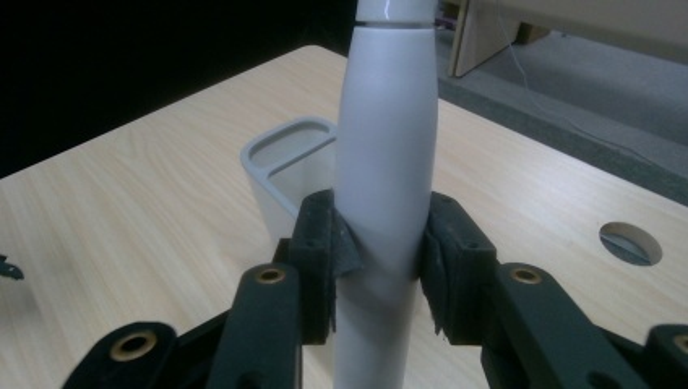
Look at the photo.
(1) How far off is point (x=153, y=239) from whoever took this picture? Tell me briefly.
Solution: 13.5in, roughly.
(2) I want the depth gap: how far behind point (x=404, y=101) is point (x=607, y=247)? Tell me briefly.
Solution: My estimate is 9.7in.
(3) Q: distance between point (x=448, y=206) and point (x=607, y=247)? Tell me briefly.
Solution: Roughly 12.6in.
(4) What depth would a depth sensor at the camera report for point (x=344, y=28)? Tell me briefly.
Solution: Somewhere near 53.9in.
(5) From this vantage point, how far off is point (x=448, y=206)? Tell me briefly.
Solution: Point (x=448, y=206) sits about 3.6in away.
(6) Which one is deeper in the image, point (x=619, y=29) or point (x=25, y=320)? Tell me briefly.
Solution: That would be point (x=619, y=29).
